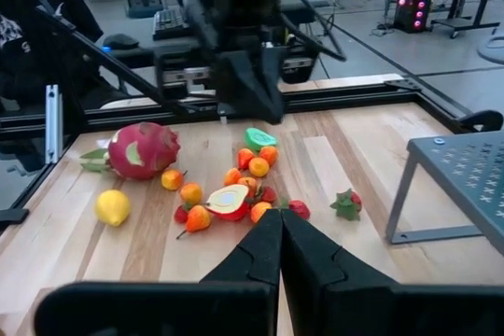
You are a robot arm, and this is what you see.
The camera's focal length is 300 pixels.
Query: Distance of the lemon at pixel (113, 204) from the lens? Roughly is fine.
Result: ~40cm.
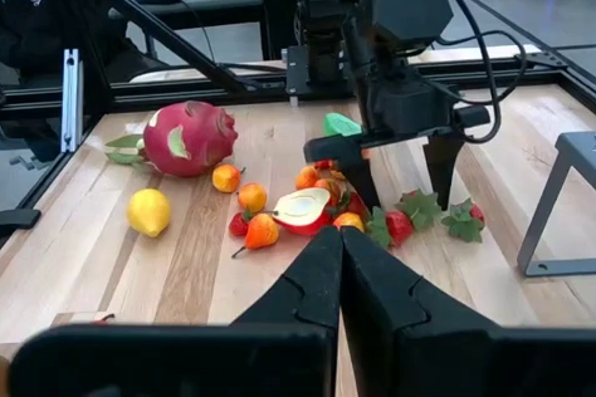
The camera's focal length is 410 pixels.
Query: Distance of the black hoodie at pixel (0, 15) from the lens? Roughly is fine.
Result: ~106cm.
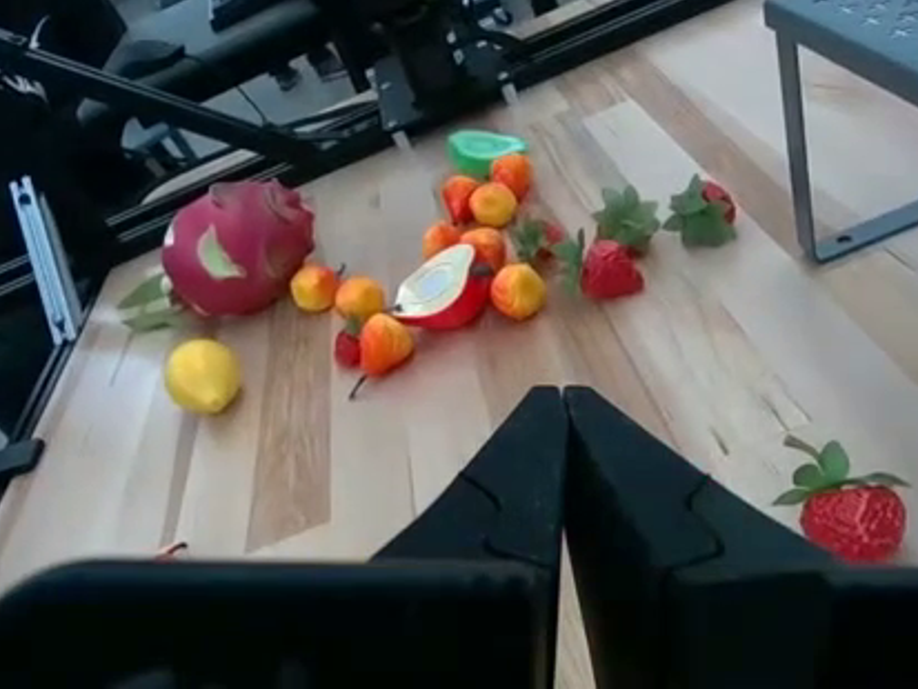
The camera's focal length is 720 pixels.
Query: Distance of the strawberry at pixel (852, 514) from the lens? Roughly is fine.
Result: ~23cm.
